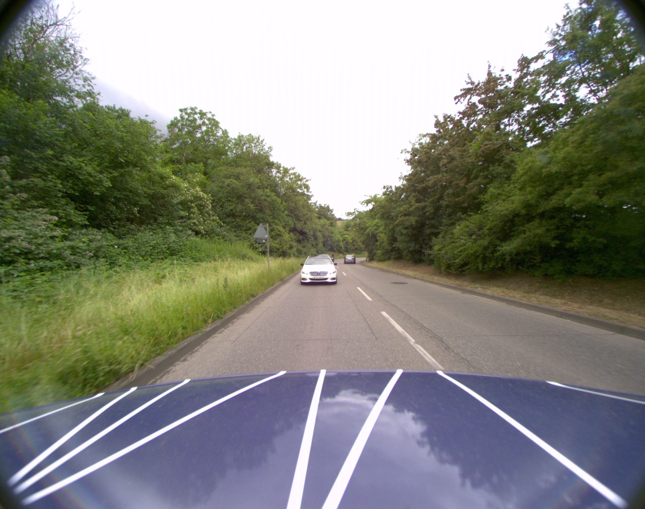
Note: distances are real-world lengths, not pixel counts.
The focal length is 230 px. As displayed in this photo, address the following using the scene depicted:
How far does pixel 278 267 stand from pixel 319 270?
2.79 meters

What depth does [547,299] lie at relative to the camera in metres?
6.70

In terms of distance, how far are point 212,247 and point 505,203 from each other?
17971 mm

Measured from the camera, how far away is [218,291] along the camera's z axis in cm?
553

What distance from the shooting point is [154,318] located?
3.92 metres

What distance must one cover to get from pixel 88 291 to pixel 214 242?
571 inches

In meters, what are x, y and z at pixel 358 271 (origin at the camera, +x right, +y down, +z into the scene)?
(3.24, 1.30, 21.12)

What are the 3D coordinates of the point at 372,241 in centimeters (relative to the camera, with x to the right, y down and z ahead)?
(731, -239, 3428)

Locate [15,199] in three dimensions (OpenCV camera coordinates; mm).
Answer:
(-9838, -1821, 7224)

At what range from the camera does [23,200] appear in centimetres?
804

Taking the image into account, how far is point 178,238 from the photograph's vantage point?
16571 mm

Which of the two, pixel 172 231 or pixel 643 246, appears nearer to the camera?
pixel 643 246

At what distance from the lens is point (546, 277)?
7.64 m

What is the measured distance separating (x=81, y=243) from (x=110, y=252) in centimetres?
137

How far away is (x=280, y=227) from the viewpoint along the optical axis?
27357 millimetres

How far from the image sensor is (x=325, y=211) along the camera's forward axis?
71.3 meters

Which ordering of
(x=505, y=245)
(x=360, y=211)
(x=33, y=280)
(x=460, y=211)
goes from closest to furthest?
1. (x=33, y=280)
2. (x=505, y=245)
3. (x=460, y=211)
4. (x=360, y=211)

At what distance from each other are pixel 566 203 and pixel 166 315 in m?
8.77

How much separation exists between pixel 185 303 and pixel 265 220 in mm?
20652

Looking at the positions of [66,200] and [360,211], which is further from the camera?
[360,211]

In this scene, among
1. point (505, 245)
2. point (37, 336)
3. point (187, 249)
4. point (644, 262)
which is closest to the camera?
point (37, 336)

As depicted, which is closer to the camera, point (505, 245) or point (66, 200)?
point (505, 245)

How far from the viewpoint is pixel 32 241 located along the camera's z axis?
693cm
